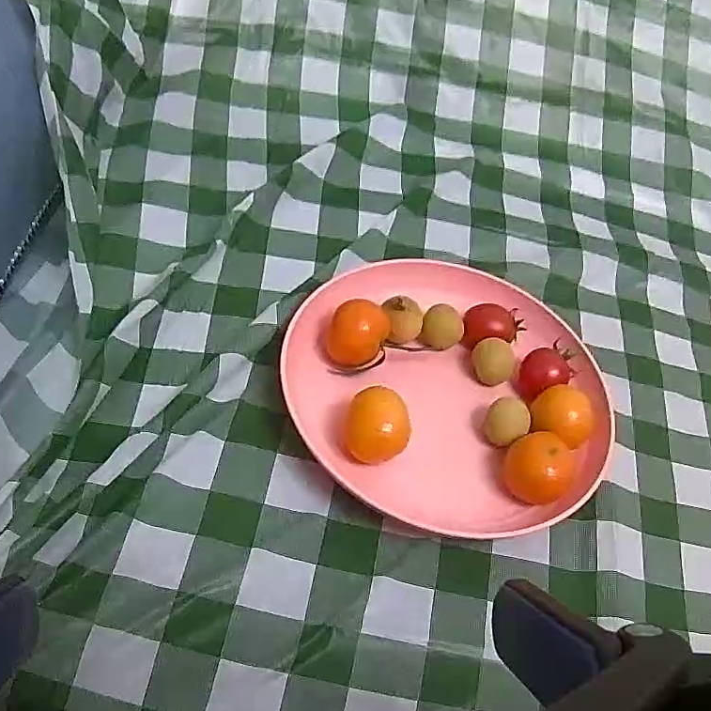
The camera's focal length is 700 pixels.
Question: Held at the same distance in front of a wrist camera, which would block more of the view, the orange tomato at [379, 429] or the pink plate at [441, 485]?
Answer: the pink plate

Question: If a sorter got both items wrong, which would it have put in the 'small' bin: the pink plate at [441, 485] or the orange tomato at [379, 429]?
Answer: the pink plate

